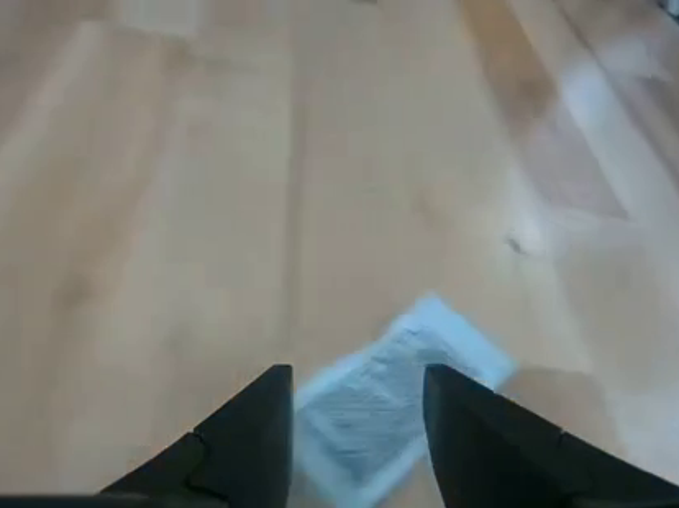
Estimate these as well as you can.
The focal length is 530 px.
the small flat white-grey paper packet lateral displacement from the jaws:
Right by 0.9 centimeters.
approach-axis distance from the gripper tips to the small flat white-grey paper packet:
1.9 centimeters.
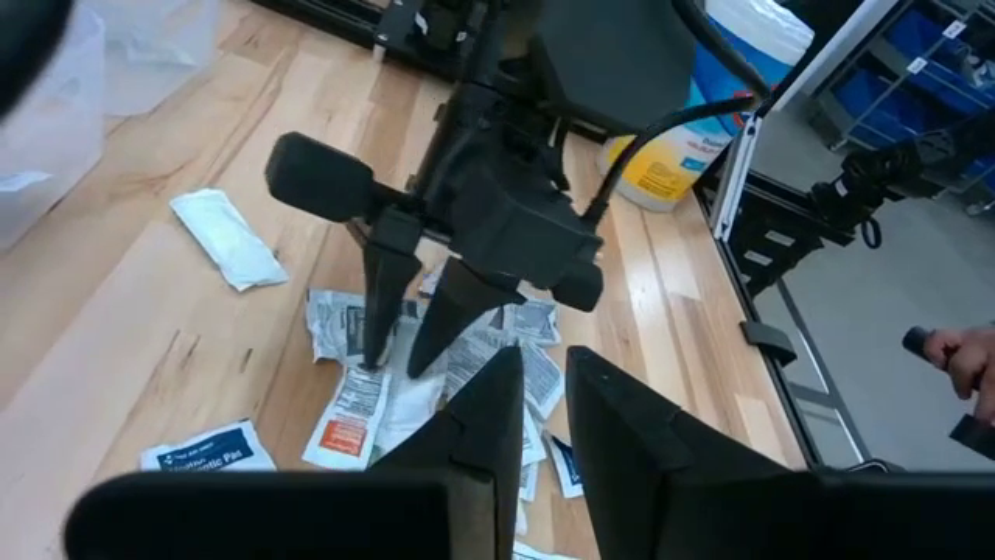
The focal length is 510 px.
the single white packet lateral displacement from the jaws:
Left by 18.1 centimeters.
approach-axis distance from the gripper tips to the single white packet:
20.7 centimeters.
